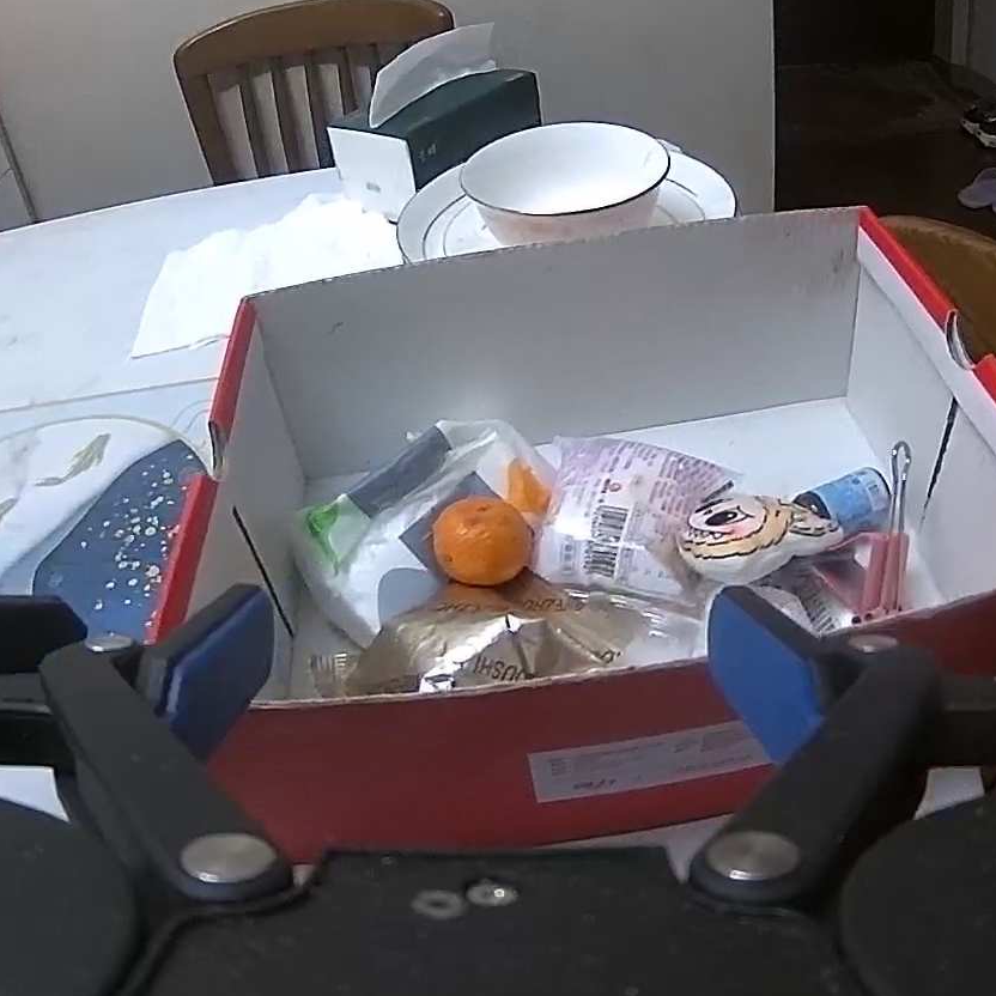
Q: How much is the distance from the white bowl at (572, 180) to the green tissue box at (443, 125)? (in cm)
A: About 14.5 centimetres apart.
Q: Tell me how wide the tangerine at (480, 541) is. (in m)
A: 0.038 metres wide.
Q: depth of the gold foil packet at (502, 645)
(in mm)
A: 284 millimetres from the camera.
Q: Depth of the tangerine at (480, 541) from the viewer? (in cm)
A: Maybe 32.6 centimetres.
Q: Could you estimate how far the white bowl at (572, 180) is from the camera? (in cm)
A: The white bowl at (572, 180) sits about 51.4 centimetres away.
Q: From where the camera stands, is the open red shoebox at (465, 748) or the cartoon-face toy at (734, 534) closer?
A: Closer: the open red shoebox
